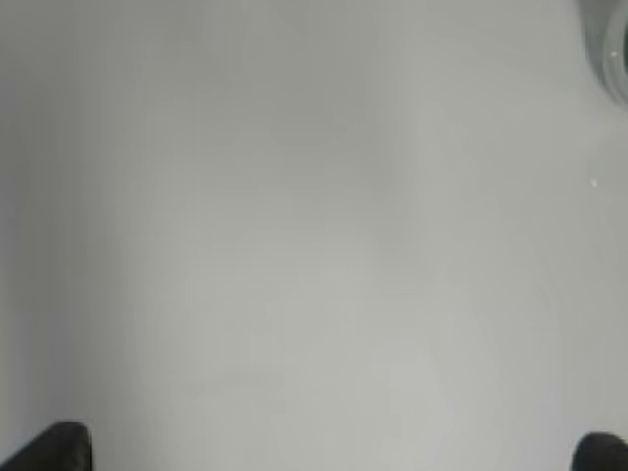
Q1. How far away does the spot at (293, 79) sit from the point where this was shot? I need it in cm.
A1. 30.6 cm

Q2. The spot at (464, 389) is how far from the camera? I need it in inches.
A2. 12.6 in

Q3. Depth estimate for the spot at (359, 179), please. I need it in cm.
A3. 31.0 cm

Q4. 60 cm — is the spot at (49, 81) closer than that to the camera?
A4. yes

